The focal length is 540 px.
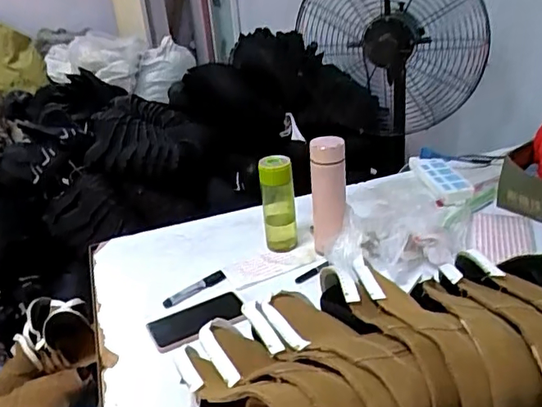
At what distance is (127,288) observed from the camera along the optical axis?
3.480ft

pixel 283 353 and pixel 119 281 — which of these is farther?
pixel 119 281

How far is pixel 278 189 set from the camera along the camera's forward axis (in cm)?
106.6

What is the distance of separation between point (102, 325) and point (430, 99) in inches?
55.87

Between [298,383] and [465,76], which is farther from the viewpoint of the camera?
[465,76]

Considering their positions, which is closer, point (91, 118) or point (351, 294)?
point (351, 294)

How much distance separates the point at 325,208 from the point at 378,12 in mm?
964

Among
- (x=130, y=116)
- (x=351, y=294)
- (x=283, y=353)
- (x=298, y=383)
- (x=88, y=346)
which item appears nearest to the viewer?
(x=298, y=383)

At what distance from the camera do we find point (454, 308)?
72.4 centimetres

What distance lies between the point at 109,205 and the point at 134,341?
4.072ft

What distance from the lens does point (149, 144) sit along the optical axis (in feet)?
6.864

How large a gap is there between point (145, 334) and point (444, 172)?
847 mm

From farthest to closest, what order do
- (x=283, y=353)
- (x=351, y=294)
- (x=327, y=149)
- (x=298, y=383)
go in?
1. (x=327, y=149)
2. (x=351, y=294)
3. (x=283, y=353)
4. (x=298, y=383)

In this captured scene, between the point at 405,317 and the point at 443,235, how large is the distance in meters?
0.365

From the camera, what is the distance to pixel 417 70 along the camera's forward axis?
5.980ft

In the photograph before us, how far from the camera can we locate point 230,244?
46.76 inches

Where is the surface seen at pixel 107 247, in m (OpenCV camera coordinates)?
(-0.357, 0.096, 1.186)

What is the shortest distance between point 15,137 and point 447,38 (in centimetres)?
177.3

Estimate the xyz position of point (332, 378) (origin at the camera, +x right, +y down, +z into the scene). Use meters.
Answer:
(0.069, 0.197, 0.606)

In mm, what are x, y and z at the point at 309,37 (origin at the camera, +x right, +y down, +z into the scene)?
(154, -663, 2153)

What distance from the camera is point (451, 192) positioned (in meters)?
1.270

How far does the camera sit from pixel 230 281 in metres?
1.028

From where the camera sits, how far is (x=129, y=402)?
0.781m
